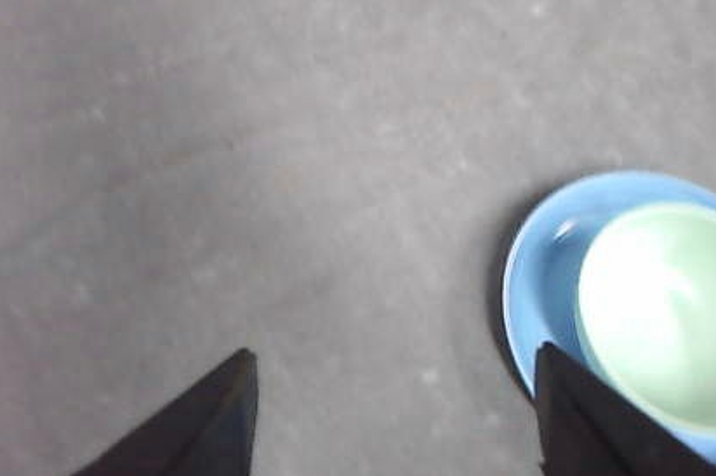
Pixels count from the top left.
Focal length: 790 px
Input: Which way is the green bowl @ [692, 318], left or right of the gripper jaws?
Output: Right
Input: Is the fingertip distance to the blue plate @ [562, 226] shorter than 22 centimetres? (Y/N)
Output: N
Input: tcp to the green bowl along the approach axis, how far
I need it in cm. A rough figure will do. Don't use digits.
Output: Thirty-four centimetres
